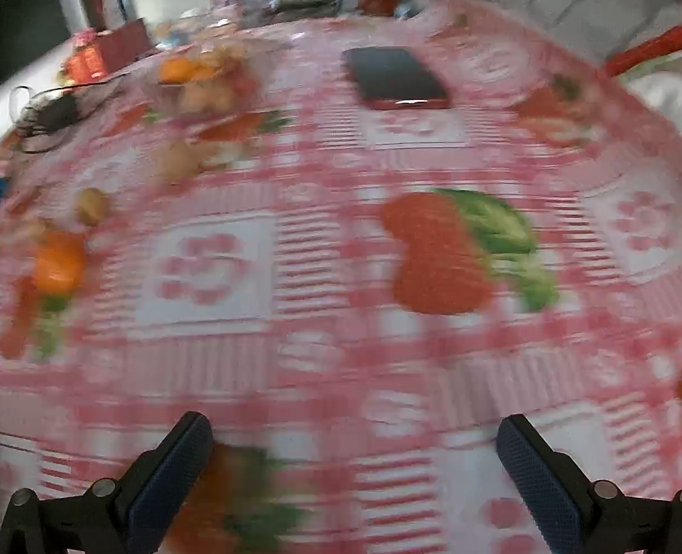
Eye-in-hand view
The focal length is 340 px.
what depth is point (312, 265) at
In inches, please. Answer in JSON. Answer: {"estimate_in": 6.0}
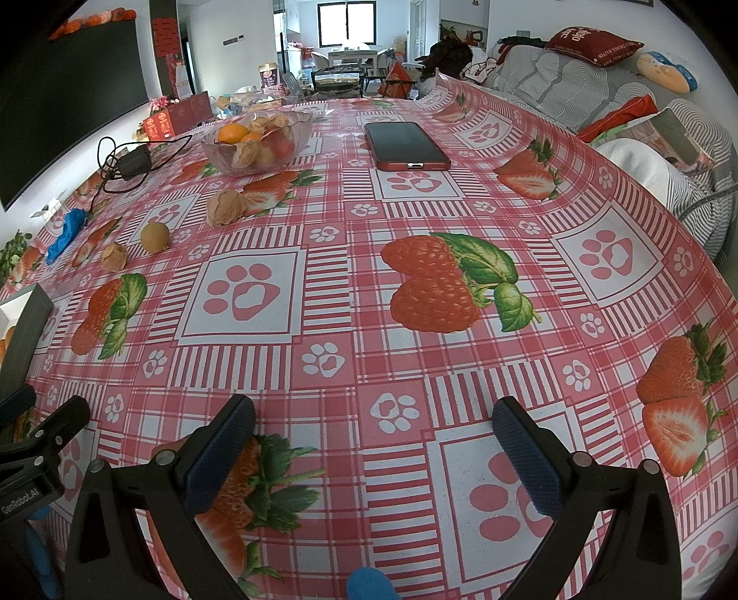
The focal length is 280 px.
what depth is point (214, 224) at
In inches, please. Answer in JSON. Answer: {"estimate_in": 7.5}
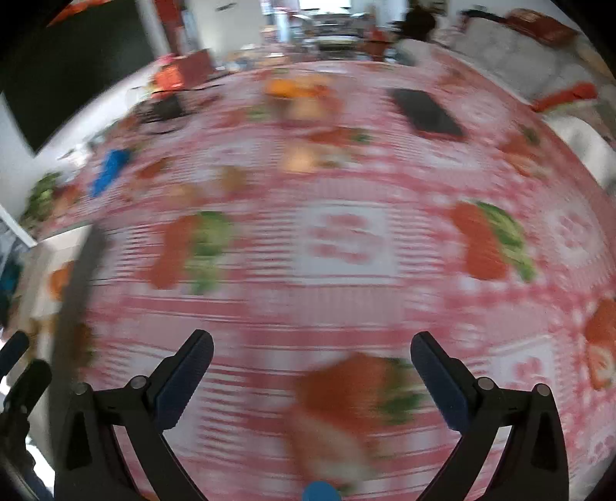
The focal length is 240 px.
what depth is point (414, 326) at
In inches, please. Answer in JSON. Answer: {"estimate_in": 5.0}
